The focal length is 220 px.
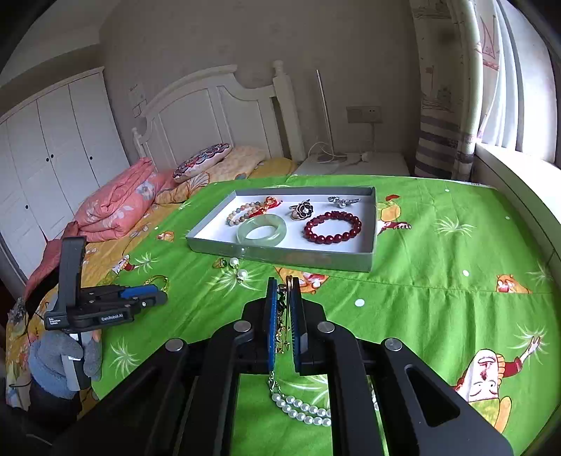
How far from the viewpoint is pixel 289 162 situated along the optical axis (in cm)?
110.6

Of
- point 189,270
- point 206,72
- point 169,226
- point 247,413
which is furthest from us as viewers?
point 206,72

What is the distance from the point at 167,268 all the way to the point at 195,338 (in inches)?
6.55

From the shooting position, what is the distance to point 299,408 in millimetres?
135

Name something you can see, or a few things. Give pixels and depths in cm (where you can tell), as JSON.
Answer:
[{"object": "pink quilt", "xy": [116, 204], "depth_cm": 89.5}, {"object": "dark red bead bracelet", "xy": [333, 226]}, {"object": "gold ring", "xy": [220, 263]}, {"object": "grey tray", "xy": [281, 253], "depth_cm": 27.0}, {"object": "jade bangle", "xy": [262, 229]}, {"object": "pearl bracelet", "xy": [302, 407]}]

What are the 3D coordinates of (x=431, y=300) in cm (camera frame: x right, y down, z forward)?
(16.0, 7.4, 18.2)

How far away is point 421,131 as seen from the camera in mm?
626

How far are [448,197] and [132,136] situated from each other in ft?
7.867

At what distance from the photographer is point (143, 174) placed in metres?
1.097

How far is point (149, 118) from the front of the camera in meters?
1.348

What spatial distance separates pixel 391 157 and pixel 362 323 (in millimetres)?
949

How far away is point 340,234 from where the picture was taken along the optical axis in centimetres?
29.1

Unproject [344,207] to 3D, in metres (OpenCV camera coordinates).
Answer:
(0.107, -0.042, 0.360)

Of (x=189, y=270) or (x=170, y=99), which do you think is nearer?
(x=189, y=270)

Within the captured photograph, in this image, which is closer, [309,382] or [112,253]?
[309,382]

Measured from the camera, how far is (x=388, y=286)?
21.6 cm

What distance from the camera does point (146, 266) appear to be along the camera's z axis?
350 millimetres

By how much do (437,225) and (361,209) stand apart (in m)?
0.132
